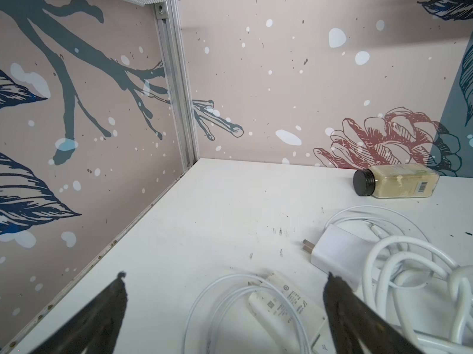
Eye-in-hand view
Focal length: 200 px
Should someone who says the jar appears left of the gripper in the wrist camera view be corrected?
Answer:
Yes
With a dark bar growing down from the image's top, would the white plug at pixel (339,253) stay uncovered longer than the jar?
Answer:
Yes
